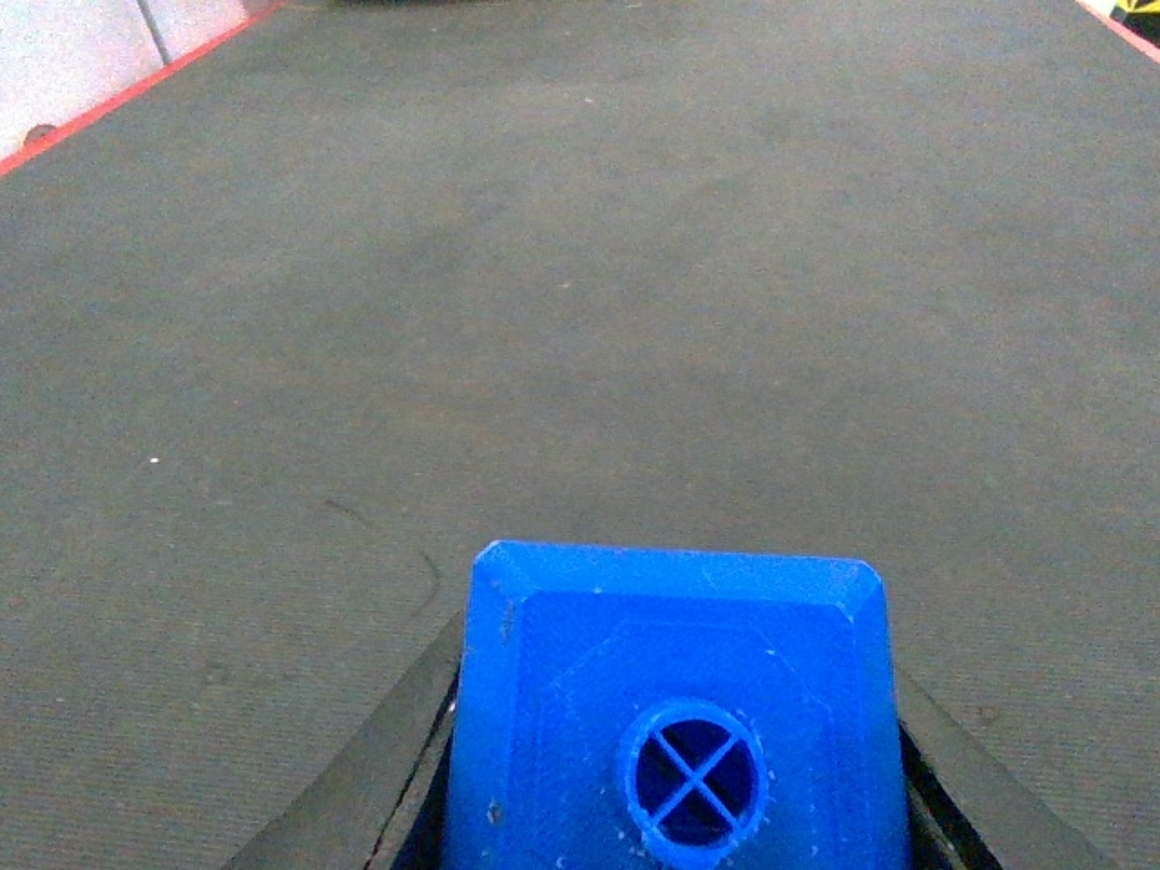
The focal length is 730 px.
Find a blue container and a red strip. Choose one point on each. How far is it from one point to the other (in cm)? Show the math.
Blue container: pixel (678, 711), depth ≈ 6.8 cm
Red strip: pixel (194, 55), depth ≈ 109.3 cm
Offset in the image plane ≈ 87.7 cm
Depth offset = 109.3 - 6.8 = 102.5 cm
Distance = sqrt(offset in the image plane^2 + depth offset^2) = sqrt(87.7^2 + 102.5^2) = 134.9 cm
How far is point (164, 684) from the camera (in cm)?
32.8
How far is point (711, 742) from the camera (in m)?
0.069
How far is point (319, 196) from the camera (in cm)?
70.1
